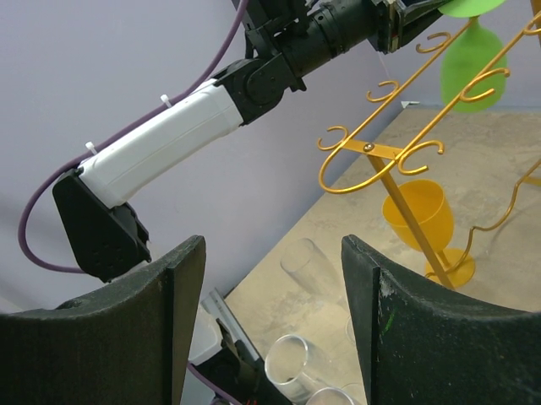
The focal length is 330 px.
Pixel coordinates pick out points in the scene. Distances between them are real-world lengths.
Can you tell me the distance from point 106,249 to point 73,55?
449 millimetres

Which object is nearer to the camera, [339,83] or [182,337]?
[182,337]

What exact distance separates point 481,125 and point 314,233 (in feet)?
1.403

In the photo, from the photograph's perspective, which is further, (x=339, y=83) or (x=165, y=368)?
(x=339, y=83)

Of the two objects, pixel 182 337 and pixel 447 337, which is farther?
pixel 182 337

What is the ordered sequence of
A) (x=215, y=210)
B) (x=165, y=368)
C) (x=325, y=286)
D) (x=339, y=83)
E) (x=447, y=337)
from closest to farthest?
(x=447, y=337)
(x=165, y=368)
(x=325, y=286)
(x=215, y=210)
(x=339, y=83)

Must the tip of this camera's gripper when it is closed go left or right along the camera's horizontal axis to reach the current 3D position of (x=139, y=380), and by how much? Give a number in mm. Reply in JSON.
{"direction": "left", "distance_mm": 32}

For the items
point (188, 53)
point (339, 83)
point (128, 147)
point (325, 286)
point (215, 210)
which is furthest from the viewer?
point (339, 83)

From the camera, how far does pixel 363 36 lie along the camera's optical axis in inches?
14.83

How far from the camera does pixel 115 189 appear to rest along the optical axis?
0.358 m

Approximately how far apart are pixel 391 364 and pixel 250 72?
33.7 cm

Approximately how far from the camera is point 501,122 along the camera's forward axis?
26.46 inches

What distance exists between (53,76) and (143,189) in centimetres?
26.1

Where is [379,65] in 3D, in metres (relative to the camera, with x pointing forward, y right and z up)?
(0.891, 0.279, 0.384)

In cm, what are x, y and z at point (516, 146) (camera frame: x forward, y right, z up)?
(61.1, 44.7, 11.3)

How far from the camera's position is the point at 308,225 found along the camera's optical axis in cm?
81.8

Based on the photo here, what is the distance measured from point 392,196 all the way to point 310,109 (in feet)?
1.858

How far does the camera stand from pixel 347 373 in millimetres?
511

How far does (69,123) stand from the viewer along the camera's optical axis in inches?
24.96

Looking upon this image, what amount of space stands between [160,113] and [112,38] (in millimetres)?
385

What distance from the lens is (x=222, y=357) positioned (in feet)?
1.629

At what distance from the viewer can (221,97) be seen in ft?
1.183

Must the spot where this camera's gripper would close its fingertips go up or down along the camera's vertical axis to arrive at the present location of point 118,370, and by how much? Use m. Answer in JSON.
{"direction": "down", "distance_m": 0.019}

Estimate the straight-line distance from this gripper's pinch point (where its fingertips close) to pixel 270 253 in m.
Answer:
0.691

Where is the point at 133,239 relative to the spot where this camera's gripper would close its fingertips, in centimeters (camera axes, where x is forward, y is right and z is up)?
(22.5, -16.1, -2.1)

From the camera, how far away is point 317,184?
90.0cm

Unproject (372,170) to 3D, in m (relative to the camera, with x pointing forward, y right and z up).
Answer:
(0.814, 0.236, 0.091)
